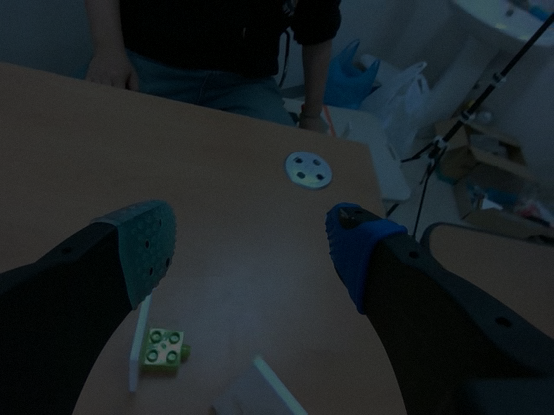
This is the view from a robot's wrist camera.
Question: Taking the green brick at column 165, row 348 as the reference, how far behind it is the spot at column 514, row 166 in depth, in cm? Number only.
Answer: 144.6

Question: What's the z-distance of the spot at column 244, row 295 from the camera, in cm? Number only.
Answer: 36.9

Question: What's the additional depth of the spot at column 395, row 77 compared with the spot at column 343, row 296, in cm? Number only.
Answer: 128.5

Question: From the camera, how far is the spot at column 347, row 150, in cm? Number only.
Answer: 58.3

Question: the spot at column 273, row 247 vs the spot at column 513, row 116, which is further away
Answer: spot at column 513, row 116

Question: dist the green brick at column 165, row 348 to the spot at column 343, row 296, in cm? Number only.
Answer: 20.6

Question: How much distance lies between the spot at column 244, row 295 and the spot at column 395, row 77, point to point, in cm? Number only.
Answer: 163.0

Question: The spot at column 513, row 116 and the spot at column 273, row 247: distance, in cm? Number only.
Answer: 215.1

